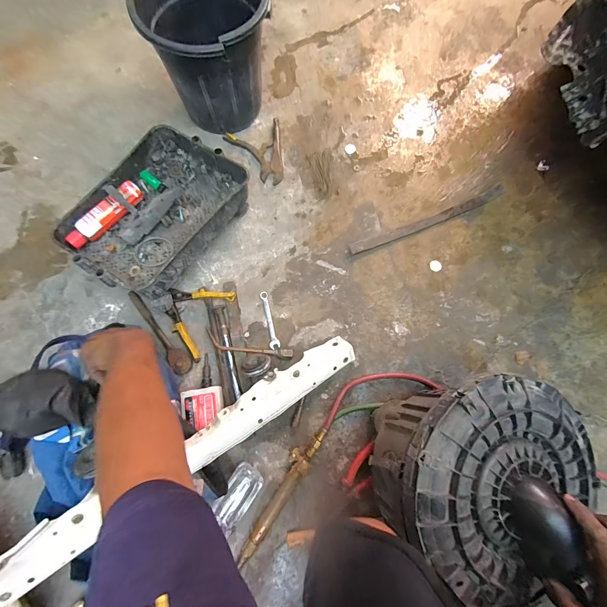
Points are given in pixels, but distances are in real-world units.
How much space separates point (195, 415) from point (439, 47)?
4.252ft

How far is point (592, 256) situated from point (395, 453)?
0.75 meters

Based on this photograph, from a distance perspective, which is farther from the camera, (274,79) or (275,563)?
(274,79)

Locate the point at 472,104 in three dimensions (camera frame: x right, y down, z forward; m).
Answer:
(0.513, -0.603, 0.947)

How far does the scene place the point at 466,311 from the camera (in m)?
0.78

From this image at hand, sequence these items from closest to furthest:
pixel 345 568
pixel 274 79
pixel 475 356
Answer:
1. pixel 345 568
2. pixel 475 356
3. pixel 274 79

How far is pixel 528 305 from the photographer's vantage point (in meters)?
0.78

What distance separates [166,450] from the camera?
0.33m

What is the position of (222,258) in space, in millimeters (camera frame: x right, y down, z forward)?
(-211, -119, 816)

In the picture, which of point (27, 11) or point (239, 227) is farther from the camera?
point (27, 11)

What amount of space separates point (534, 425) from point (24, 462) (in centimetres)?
95.1

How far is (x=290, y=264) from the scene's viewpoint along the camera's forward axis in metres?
0.81

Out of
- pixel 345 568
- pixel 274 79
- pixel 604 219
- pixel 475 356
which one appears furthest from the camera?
pixel 274 79

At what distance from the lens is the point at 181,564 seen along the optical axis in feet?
0.69

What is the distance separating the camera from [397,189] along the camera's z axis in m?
0.87

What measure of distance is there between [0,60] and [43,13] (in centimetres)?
21.4

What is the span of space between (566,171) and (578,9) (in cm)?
35.3

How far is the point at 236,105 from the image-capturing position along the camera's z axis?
32.46 inches

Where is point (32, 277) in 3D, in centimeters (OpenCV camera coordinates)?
(-67.1, -6.3, 77.3)

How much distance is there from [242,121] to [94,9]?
0.69m

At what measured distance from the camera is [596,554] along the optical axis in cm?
37.1

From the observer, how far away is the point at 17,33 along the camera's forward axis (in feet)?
3.25

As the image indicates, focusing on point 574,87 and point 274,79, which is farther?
point 274,79
